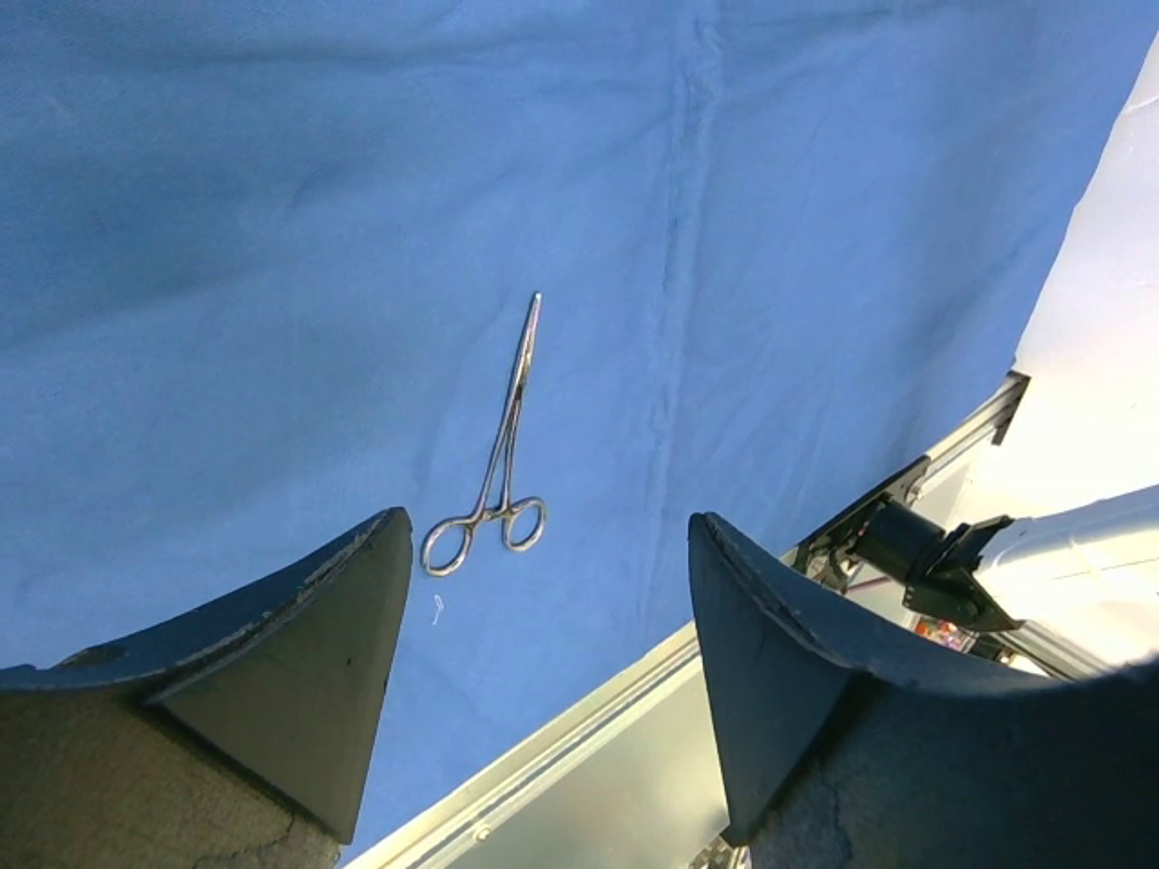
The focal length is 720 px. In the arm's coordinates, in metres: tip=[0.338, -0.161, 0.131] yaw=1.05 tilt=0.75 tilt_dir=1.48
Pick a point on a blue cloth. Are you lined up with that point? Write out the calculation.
Blue cloth: pixel (287, 216)
Spot straight below the gripper: (329, 340)
Gap right in the picture: about -0.005 m
Gap up in the picture: about 0.040 m
Picture right, in the arm's axes = (cos(yaw), sin(yaw)) = (cos(1.05), sin(1.05)) = (0.498, 0.867)
Picture up, in the arm's axes = (-sin(yaw), cos(yaw)) = (-0.867, 0.498)
Move = gap right * picture right + gap up * picture up = -0.005 * (0.498, 0.867) + 0.040 * (-0.867, 0.498) = (-0.037, 0.016) m
New position = tip + move = (0.338, -0.161) + (-0.037, 0.016) = (0.301, -0.145) m
Distance to move = sqrt((-0.037)^2 + 0.016^2) = 0.040 m
Lined up (within 0.02 m)? 0.040 >= 0.02, so no
